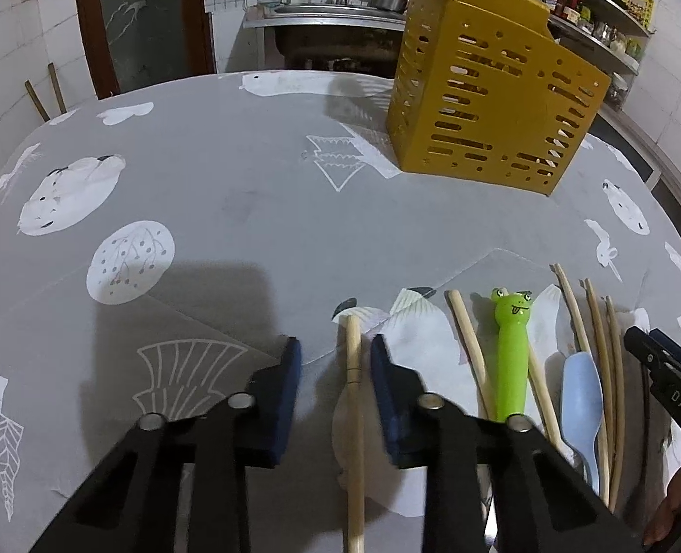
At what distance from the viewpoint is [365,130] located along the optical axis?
0.222 meters

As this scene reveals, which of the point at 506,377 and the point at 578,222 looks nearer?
the point at 506,377

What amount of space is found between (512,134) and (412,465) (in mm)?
210

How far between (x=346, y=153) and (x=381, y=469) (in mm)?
194

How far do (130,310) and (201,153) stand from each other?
12.7 cm

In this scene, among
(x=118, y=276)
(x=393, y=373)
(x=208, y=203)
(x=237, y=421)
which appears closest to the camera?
(x=237, y=421)

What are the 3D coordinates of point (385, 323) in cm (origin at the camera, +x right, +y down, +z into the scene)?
(2.1, 2.2, 13.6)

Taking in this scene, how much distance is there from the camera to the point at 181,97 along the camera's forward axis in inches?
9.52

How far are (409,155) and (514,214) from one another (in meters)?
0.089

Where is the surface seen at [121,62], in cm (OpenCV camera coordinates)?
(-103.5, -101.6, 84.1)

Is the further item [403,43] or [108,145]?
[108,145]

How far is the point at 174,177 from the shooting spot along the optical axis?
17.5 centimetres

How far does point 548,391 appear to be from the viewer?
11.8 centimetres

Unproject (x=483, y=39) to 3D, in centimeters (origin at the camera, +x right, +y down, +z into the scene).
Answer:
(8.2, -13.3, 11.5)

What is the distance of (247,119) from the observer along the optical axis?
0.715 ft

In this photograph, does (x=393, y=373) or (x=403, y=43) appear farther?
(x=403, y=43)

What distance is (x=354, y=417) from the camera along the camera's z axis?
0.111m

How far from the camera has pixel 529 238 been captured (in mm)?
178

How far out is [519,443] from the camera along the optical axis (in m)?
0.057

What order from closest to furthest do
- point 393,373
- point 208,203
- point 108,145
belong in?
1. point 393,373
2. point 208,203
3. point 108,145

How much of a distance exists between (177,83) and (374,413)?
38.4 centimetres

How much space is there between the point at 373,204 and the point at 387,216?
11 mm

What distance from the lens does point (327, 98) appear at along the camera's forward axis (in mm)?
247
